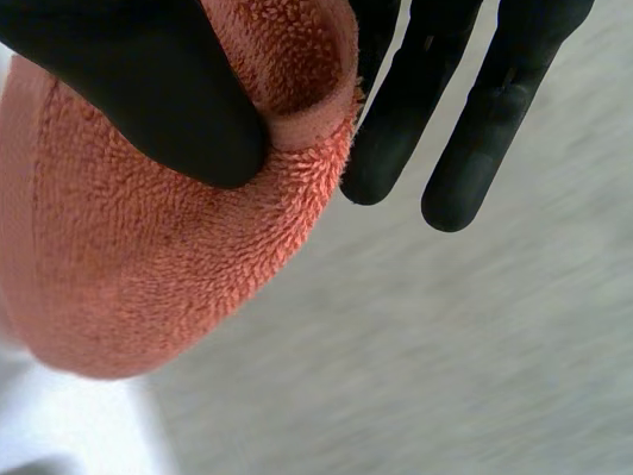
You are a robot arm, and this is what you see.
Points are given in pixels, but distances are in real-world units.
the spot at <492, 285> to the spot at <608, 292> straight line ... 13.0 cm.
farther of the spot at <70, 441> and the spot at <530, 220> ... The spot at <530, 220>.
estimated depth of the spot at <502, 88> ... 11.6 cm.
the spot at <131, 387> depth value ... 55.8 cm.
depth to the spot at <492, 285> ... 54.9 cm.
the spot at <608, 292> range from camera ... 53.9 cm.
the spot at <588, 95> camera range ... 52.5 cm.
